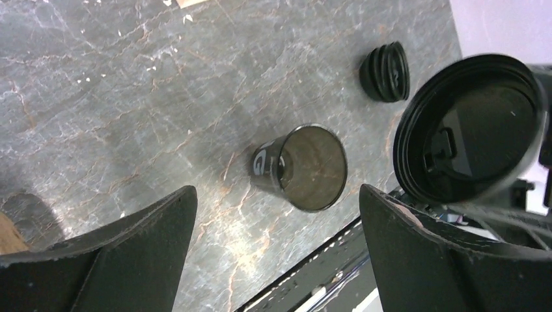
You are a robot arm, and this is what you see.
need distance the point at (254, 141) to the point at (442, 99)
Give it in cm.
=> 22.7 cm.
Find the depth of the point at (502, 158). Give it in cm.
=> 13.8 cm.
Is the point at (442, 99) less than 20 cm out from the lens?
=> Yes.
